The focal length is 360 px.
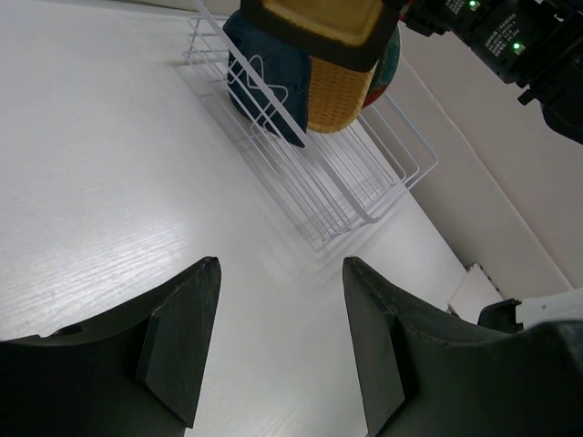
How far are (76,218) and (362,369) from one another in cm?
35.1

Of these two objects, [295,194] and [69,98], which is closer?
[69,98]

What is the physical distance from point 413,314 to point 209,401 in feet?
1.070

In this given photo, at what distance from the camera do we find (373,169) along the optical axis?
2.456 feet

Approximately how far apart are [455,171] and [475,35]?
1.595 ft

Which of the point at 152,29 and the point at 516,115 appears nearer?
the point at 152,29

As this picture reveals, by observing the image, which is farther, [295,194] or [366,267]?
[295,194]

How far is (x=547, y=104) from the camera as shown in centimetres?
30.1

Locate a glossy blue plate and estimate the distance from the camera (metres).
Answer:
[264, 64], 0.531 metres

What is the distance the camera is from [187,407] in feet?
0.346

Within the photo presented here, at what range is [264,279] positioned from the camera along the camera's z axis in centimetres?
45.7

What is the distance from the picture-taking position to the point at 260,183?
1.757 feet

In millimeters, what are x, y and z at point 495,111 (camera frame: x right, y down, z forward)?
(388, -217, 682)

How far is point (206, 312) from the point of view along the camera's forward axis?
128 mm

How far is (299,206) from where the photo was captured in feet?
1.842

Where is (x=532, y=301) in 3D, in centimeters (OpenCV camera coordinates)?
(32.3, 10.6, 47.9)

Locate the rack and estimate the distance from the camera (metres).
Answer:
[338, 182], 0.467 metres

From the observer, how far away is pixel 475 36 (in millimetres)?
317

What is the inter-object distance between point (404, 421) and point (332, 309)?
0.432 metres
